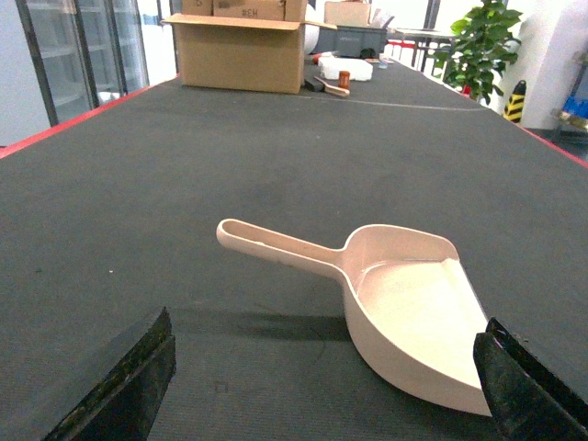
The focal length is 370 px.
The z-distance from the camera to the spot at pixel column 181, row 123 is 1.089 meters.
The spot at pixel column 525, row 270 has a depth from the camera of 0.471 meters.
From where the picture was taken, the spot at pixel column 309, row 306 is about 0.405 meters away.
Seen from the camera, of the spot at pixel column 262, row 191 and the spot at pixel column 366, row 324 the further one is the spot at pixel column 262, row 191.
